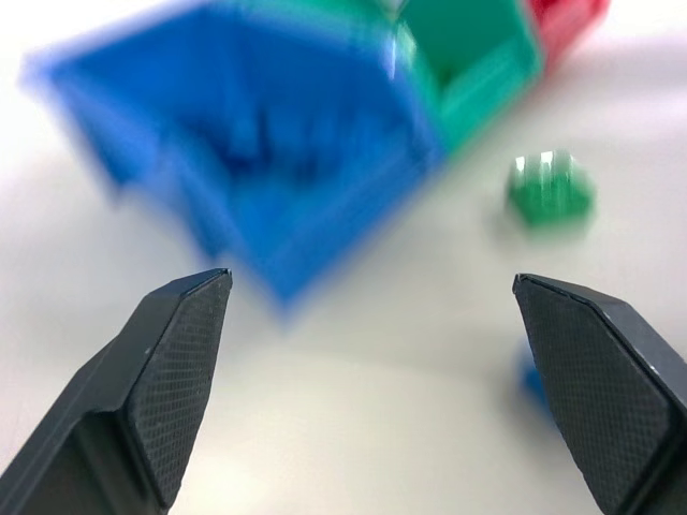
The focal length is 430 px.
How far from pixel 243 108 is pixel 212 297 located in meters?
0.20

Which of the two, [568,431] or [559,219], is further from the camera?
[559,219]

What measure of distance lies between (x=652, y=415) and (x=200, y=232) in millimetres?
180

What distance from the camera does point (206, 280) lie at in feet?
0.29

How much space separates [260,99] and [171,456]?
0.23 metres

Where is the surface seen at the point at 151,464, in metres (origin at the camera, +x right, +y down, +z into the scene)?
(-0.028, 0.030, 0.062)

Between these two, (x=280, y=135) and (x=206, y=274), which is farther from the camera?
(x=280, y=135)

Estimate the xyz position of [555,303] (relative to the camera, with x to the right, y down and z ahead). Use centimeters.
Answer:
(4.3, 0.9, 8.6)

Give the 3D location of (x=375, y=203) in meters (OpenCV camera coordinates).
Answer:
(0.014, -0.024, 0.184)

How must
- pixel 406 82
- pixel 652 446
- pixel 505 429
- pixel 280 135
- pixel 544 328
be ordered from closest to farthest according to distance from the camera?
1. pixel 652 446
2. pixel 544 328
3. pixel 505 429
4. pixel 406 82
5. pixel 280 135

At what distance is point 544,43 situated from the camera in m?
0.27

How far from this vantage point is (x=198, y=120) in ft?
0.80

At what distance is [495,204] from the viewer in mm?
225

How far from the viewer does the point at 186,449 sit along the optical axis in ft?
0.24

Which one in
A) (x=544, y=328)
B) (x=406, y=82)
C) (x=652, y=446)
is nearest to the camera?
(x=652, y=446)

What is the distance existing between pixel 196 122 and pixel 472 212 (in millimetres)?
164

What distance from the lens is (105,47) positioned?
0.667 ft

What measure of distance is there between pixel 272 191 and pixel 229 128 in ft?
0.20

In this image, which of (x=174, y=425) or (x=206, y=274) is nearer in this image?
(x=174, y=425)

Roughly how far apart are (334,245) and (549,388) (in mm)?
107

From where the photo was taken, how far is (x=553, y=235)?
0.21m

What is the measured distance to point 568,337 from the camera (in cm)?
8.0

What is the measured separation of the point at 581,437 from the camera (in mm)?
75
